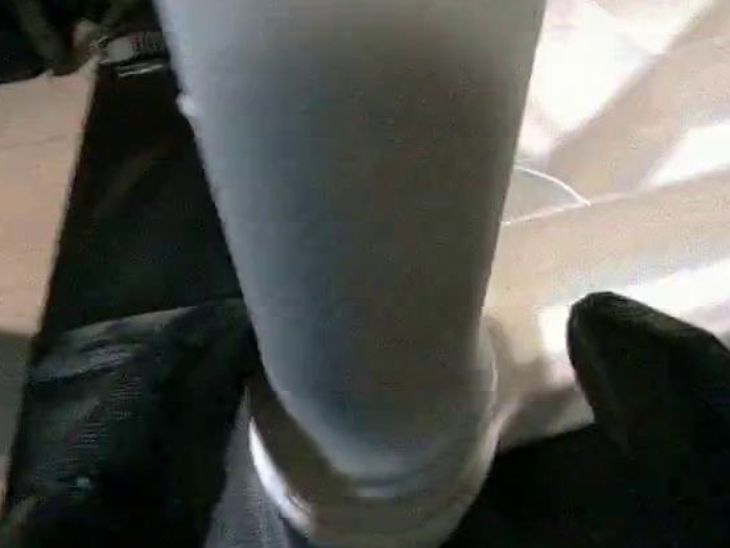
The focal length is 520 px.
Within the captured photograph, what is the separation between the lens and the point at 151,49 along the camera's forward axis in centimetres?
27.7

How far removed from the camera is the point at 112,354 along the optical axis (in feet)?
0.517

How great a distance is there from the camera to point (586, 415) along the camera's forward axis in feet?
0.450

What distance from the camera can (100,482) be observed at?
6.0 centimetres

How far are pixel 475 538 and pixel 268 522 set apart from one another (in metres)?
0.050

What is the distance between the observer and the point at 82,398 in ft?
0.484

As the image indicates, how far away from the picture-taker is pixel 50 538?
5.5 cm

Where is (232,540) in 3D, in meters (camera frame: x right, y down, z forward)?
(-0.032, 0.065, 0.128)

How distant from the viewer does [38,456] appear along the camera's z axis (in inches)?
5.39

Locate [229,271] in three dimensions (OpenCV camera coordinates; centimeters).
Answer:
(-4.5, -0.1, 17.7)

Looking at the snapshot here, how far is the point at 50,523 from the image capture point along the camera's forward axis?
56 millimetres
